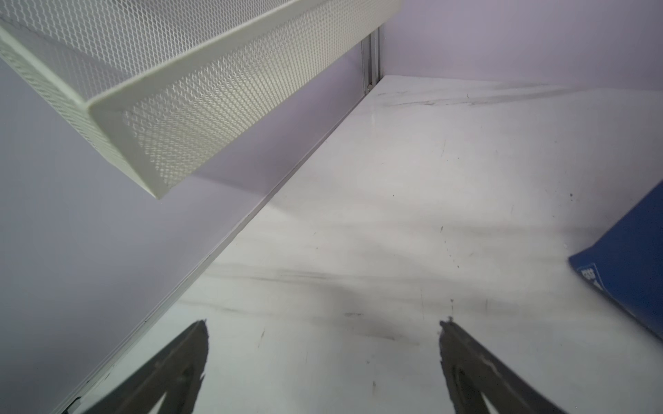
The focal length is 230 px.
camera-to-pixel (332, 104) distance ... 43.0 centimeters
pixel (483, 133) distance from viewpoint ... 30.8 centimeters
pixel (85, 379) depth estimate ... 22.7 centimeters
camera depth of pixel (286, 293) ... 22.3 centimeters
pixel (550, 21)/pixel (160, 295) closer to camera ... Pixel (160, 295)
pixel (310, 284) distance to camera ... 22.3 centimeters
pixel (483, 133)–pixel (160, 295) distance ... 44.0 centimeters
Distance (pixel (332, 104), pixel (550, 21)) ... 33.1 centimeters
